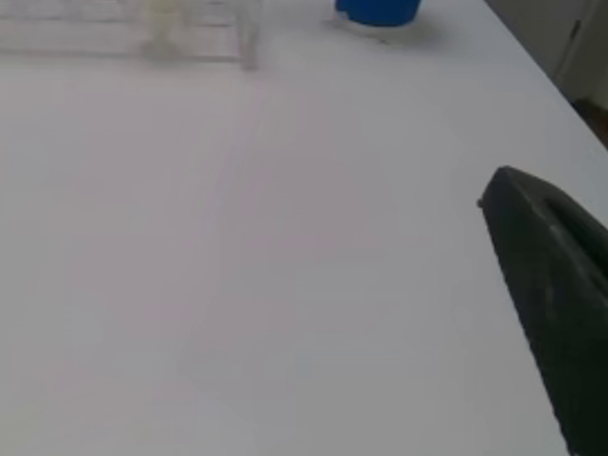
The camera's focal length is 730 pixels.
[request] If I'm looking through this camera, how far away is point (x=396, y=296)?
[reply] 13.5 in
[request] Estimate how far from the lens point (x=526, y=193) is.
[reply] 4.7 in
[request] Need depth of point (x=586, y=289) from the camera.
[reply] 4.0 in
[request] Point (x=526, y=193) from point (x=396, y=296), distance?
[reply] 9.0 in
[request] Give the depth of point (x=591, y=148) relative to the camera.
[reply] 18.3 in
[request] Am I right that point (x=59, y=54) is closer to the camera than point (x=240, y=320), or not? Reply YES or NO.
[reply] NO
